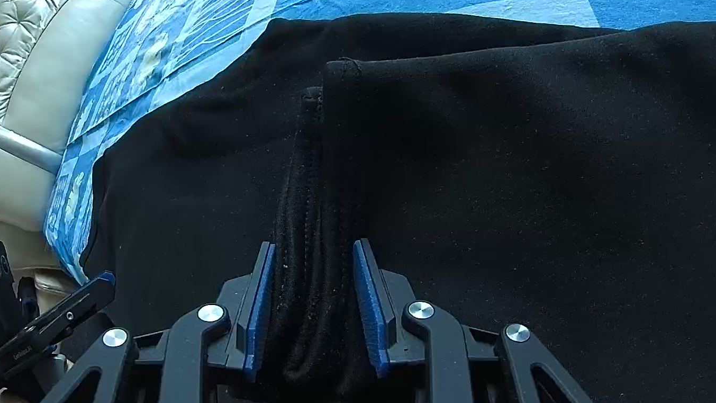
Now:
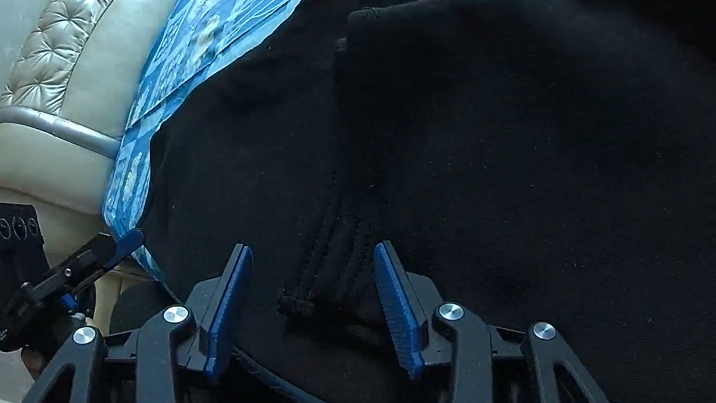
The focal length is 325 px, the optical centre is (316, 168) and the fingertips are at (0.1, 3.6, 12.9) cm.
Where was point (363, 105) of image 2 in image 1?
[340, 170]
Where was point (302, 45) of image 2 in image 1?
[260, 89]
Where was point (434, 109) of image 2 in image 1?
[420, 180]
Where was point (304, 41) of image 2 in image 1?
[262, 84]
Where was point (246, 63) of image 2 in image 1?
[196, 101]
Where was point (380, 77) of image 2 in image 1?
[361, 142]
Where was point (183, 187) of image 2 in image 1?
[129, 230]
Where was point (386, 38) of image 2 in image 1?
[369, 100]
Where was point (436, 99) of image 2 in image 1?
[422, 170]
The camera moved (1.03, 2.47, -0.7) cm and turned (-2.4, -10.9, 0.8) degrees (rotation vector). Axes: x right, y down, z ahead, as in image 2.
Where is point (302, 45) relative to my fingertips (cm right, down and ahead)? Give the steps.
Match in image 1: (260, 89)
Lens distortion: too large to triangulate
Estimated depth ≈ 20.6 cm
Right of the camera ≈ -0.9 cm
Down from the camera ≈ -8.2 cm
From the fingertips = (right, down, depth) − fingertips = (-0.9, -8.2, 20.6) − (0.1, 3.6, 12.9) = (-1.0, -11.8, 7.7) cm
Between the fingers? no
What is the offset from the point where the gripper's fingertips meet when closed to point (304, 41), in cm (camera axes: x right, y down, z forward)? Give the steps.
Match in image 1: (262, 84)
Lens distortion: too large to triangulate
Estimated depth ≈ 20.5 cm
Right of the camera ≈ -0.8 cm
Down from the camera ≈ -8.5 cm
From the fingertips = (right, down, depth) − fingertips = (-0.8, -8.5, 20.5) − (0.1, 3.6, 12.9) = (-0.9, -12.1, 7.6) cm
Between the fingers? no
